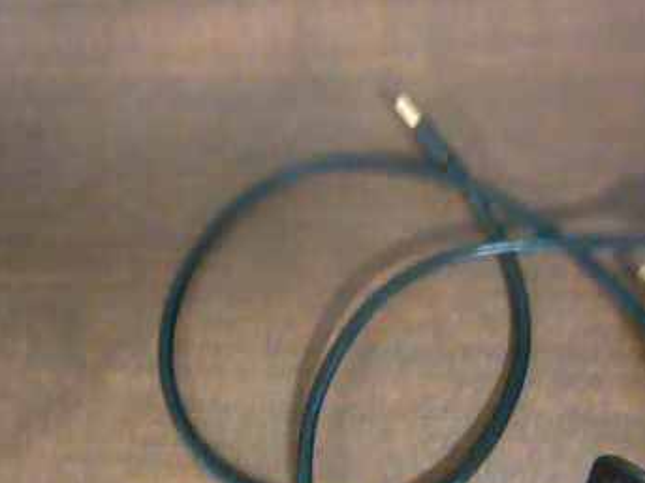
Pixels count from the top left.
the spot at pixel (497, 282) depth (from camera) = 23.8 centimetres
nearest pick (the spot at pixel (644, 453), the spot at pixel (87, 87)) = the spot at pixel (644, 453)
depth of the spot at pixel (93, 177) = 25.6 centimetres
distance camera to the spot at pixel (294, 322) = 23.4 centimetres
the spot at pixel (185, 299) camera distance = 23.8 centimetres
the spot at pixel (110, 410) camera depth = 22.4 centimetres
